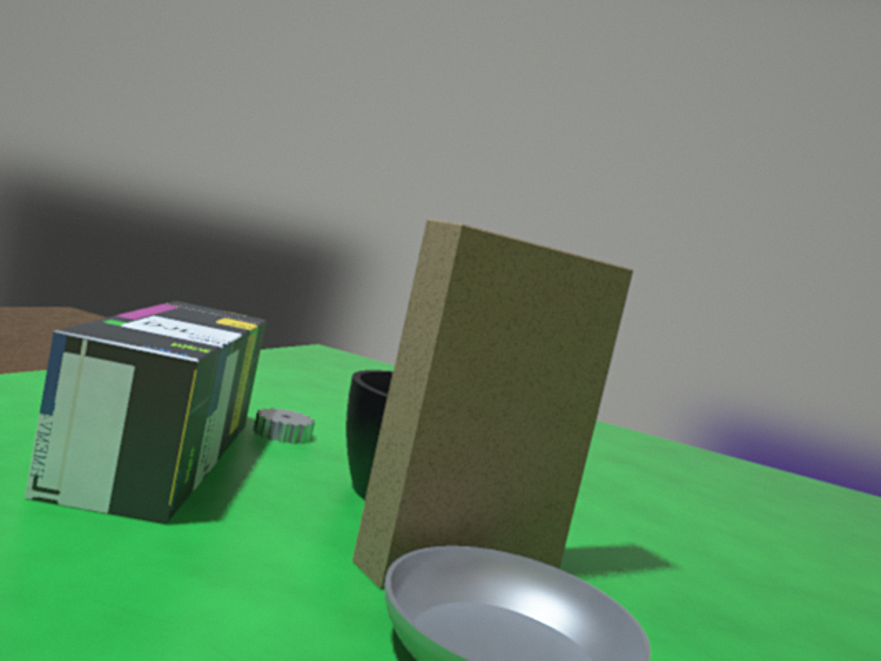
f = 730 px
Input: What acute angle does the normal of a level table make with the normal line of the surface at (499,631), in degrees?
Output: ~0°
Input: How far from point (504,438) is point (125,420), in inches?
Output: ~7.2 inches
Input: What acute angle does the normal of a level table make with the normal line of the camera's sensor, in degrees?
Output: ~85°
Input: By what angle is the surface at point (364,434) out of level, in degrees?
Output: ~81°
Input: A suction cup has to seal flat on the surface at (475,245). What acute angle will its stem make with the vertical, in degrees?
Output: ~90°
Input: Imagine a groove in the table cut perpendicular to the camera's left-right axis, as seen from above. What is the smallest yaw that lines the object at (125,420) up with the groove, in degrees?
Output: ~5°
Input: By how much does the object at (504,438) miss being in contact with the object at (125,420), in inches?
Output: ~3.6 inches
